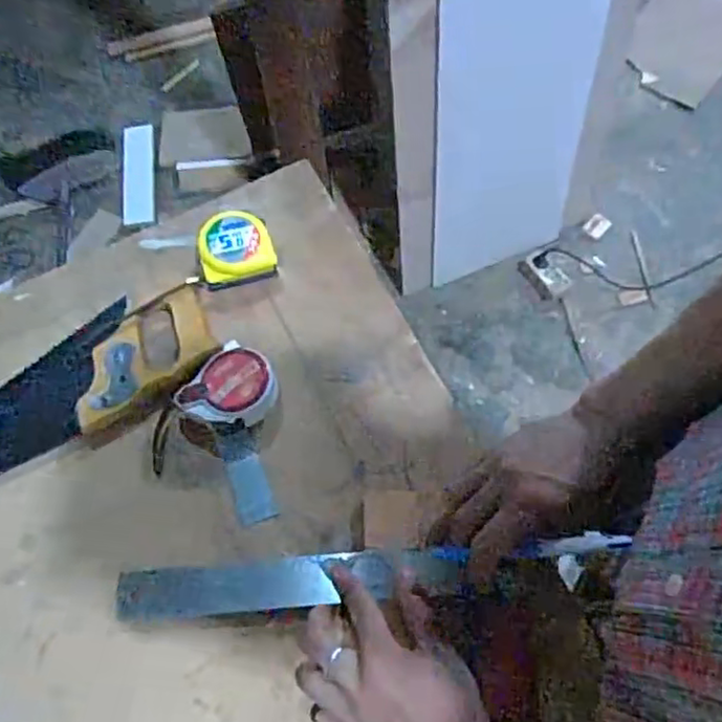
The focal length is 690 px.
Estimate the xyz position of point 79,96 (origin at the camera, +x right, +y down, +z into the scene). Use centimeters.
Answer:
(-76.9, -72.0, 185.9)

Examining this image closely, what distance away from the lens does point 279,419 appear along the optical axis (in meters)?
0.596

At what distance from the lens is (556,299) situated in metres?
1.520

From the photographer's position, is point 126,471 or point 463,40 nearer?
point 126,471

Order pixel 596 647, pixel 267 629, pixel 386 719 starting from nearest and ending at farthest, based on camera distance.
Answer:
pixel 596 647, pixel 386 719, pixel 267 629

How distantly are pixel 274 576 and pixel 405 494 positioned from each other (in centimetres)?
12.0

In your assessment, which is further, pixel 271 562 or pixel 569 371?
pixel 569 371

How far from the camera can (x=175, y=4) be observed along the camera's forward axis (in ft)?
6.893

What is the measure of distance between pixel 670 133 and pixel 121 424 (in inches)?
61.99

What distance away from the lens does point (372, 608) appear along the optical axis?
506 mm

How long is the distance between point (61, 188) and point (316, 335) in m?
1.437

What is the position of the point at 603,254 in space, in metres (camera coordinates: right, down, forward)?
(0.540, -0.239, 1.548)

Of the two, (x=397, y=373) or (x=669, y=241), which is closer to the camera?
(x=397, y=373)

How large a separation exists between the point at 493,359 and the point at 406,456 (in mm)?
937

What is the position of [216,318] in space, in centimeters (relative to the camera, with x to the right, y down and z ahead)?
(-13.1, -3.9, 62.4)

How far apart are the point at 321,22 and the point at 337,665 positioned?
3.950 ft

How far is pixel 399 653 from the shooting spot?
0.478 meters

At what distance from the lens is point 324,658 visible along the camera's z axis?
475 mm

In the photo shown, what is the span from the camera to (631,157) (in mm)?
1651

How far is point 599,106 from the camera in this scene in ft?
5.609

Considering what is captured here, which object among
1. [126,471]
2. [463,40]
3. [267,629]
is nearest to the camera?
[267,629]

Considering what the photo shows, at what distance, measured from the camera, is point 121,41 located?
190.3cm

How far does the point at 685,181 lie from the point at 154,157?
1.288m
